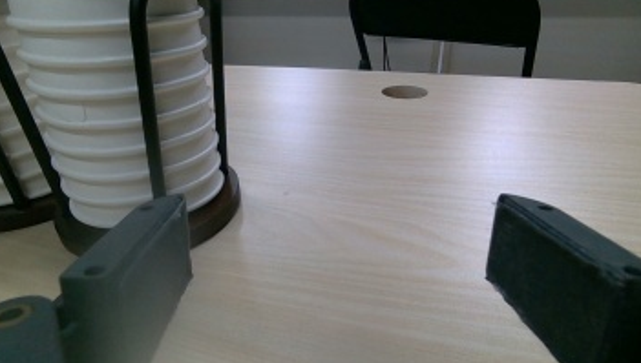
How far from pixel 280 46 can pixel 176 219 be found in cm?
166.1

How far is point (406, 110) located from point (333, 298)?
25.8cm

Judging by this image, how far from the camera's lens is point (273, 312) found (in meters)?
0.17

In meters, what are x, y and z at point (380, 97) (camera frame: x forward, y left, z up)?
(0.428, -0.064, 0.089)

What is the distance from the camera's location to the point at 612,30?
1291mm

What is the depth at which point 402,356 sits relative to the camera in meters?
0.15

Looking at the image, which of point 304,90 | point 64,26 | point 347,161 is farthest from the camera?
point 304,90

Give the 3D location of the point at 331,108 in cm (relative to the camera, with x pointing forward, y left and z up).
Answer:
(40.2, -1.1, 7.3)

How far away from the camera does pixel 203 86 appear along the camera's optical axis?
0.677 ft

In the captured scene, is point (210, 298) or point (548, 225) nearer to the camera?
point (548, 225)

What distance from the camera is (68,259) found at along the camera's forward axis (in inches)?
7.98

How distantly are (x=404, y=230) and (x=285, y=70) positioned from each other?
1.251ft

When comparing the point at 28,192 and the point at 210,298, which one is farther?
the point at 28,192

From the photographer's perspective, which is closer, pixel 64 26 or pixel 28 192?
pixel 64 26

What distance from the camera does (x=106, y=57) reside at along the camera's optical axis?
16.3 centimetres

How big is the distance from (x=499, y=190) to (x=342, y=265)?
0.12 meters

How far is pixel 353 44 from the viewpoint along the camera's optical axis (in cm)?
154.9

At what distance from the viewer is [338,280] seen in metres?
0.19

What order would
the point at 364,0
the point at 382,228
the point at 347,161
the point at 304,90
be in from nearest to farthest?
the point at 382,228 → the point at 347,161 → the point at 304,90 → the point at 364,0

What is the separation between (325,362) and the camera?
0.15 m

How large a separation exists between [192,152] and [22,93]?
0.09 meters

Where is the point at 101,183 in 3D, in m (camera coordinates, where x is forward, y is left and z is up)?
(0.187, 0.106, -0.001)

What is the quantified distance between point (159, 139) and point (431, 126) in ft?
0.80
